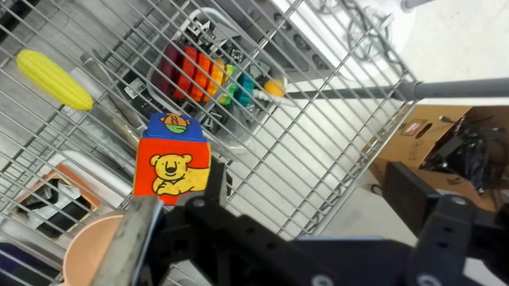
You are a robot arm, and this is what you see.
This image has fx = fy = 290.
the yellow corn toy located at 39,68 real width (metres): 0.031
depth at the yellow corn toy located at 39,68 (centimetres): 32.7
